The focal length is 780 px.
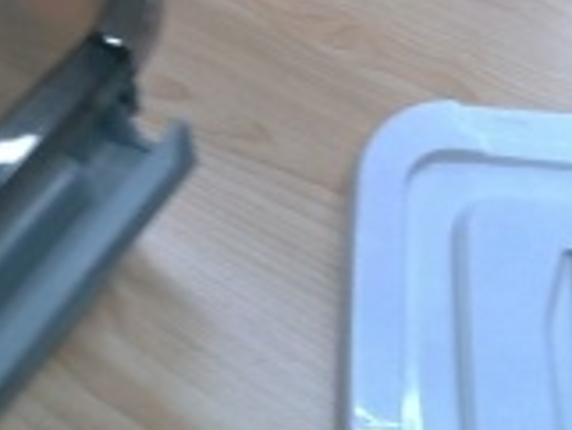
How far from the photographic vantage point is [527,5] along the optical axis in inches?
13.06

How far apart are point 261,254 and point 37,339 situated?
0.144m

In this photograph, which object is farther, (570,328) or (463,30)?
(463,30)

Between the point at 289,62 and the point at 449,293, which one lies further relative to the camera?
the point at 289,62

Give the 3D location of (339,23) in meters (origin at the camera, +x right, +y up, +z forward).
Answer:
(0.022, 0.081, 0.322)

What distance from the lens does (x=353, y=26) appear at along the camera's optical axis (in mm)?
321

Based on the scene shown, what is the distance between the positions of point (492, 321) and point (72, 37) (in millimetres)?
157

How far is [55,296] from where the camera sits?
133mm

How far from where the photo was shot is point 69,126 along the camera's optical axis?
0.144m

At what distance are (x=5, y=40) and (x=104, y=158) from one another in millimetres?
104

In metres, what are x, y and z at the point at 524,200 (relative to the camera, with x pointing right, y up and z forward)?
(0.082, 0.006, 0.279)

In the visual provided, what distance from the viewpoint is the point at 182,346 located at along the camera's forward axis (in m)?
0.254

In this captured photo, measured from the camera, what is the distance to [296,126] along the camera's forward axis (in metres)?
0.296

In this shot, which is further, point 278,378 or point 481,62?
point 481,62

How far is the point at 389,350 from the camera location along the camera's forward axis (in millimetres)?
249

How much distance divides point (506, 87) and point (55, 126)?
215 mm

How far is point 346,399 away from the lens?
0.799 feet

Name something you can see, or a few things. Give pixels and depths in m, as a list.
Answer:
- white plastic lid (499,307): 0.260 m
